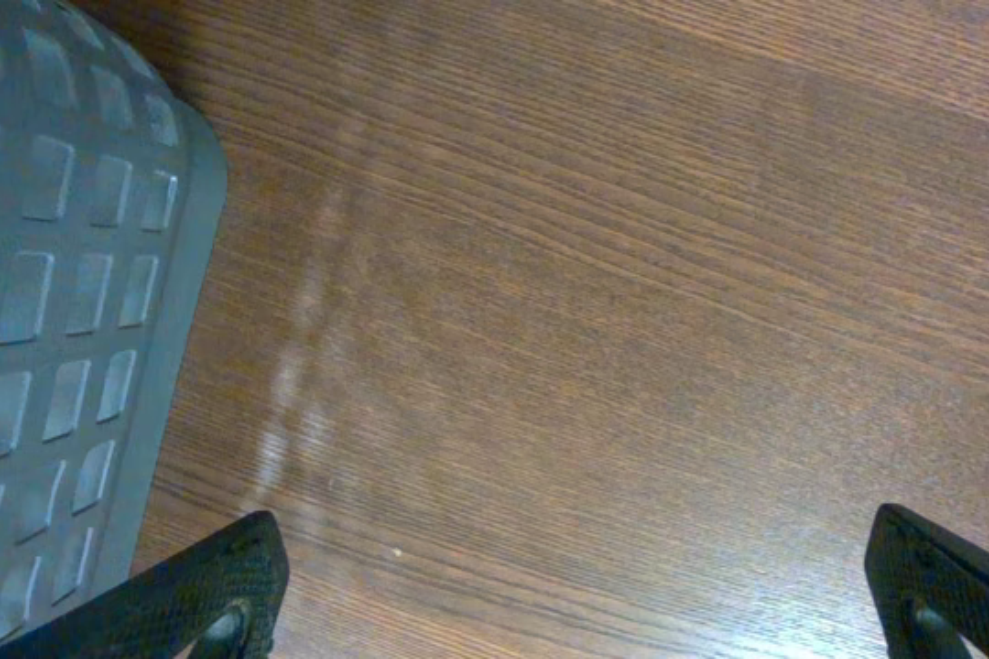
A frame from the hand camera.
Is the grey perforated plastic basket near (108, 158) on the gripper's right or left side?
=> left
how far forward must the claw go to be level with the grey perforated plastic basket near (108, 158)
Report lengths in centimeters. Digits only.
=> 11.7
